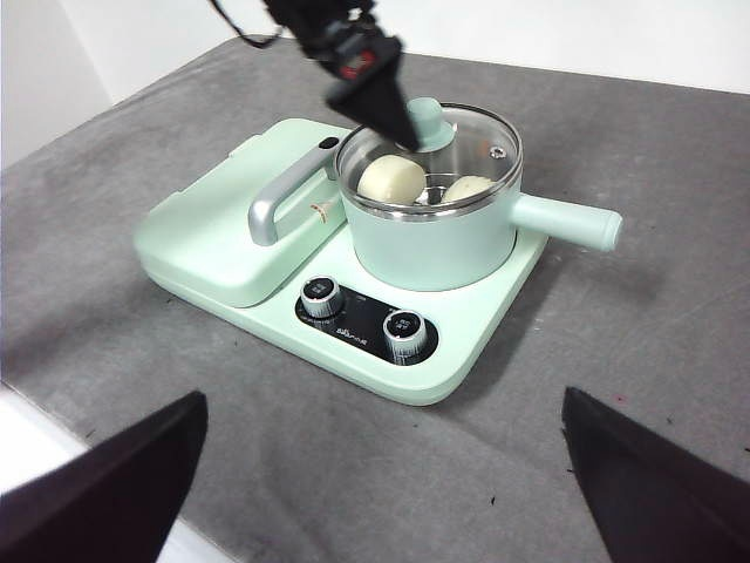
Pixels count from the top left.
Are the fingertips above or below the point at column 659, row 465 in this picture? Above.
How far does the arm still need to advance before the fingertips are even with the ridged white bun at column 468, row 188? Roughly 32.3 centimeters.
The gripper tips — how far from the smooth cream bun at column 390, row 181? approx 35.6 centimeters
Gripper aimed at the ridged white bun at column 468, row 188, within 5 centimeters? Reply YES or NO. NO
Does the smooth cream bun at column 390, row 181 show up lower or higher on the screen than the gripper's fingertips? Higher.
